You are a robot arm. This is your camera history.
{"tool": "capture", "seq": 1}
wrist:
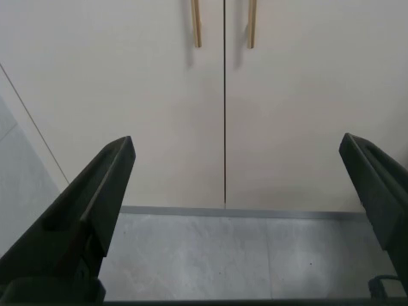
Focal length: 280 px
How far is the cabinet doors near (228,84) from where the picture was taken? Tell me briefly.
52.6 cm, roughly.
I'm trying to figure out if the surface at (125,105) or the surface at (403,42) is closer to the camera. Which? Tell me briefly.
The surface at (403,42).
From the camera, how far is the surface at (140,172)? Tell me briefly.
Maybe 70.8 cm.
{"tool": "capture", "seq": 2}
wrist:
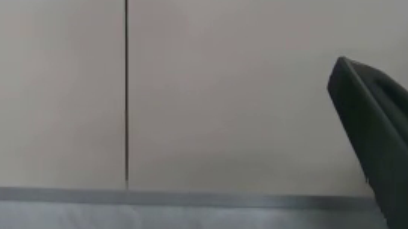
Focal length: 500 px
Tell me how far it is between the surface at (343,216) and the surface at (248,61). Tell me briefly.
Roughly 46.3 cm in a straight line.
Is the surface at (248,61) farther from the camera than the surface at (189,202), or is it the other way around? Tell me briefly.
The surface at (189,202) is the more distant one.
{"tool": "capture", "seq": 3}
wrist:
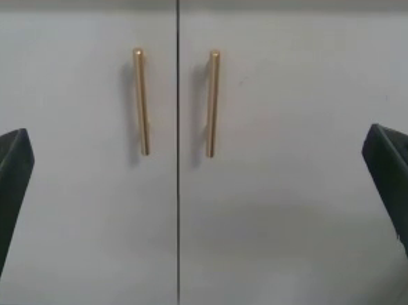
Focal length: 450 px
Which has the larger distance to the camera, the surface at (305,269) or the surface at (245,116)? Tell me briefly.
The surface at (305,269) is further away.
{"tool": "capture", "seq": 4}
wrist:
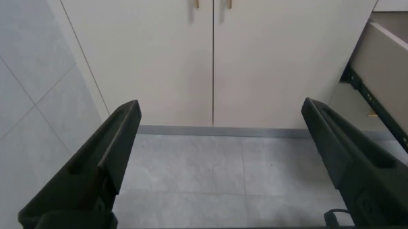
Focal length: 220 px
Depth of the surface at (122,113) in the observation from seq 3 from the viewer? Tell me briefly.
It's 56.9 cm away.
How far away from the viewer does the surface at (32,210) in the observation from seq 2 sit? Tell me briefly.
Roughly 87.4 cm from the viewpoint.
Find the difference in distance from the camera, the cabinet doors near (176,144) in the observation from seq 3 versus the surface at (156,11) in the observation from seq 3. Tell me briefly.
13.4 cm more distance.
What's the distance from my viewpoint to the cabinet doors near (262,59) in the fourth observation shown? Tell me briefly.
69.9 cm, roughly.
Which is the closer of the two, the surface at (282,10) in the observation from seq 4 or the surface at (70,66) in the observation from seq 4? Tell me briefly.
The surface at (282,10) in the observation from seq 4, it seems.
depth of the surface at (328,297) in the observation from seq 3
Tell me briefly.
That's 90.6 cm.
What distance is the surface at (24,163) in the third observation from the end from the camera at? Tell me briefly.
Around 72.1 cm.
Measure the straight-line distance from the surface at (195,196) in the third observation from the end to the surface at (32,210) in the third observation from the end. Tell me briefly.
Around 29.8 cm.
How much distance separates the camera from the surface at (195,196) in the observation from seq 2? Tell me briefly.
Estimated at 91.6 cm.
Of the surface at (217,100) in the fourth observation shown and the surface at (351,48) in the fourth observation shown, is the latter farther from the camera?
no
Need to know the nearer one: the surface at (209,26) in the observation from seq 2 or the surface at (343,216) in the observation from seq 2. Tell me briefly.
The surface at (209,26) in the observation from seq 2 is nearer the lens.
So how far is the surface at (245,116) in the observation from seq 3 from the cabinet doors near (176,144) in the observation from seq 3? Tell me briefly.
approx 10.0 cm
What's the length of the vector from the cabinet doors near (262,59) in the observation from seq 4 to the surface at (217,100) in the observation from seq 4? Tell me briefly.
Roughly 21.5 cm in a straight line.
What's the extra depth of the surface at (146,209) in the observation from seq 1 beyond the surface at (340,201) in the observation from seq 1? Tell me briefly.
The surface at (146,209) in the observation from seq 1 is farther by 18.5 cm.
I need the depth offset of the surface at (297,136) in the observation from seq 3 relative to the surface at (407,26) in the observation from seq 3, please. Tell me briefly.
I'd say 10.7 cm.
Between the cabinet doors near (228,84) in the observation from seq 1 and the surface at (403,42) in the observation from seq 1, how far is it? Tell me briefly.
Approximately 29.9 cm.
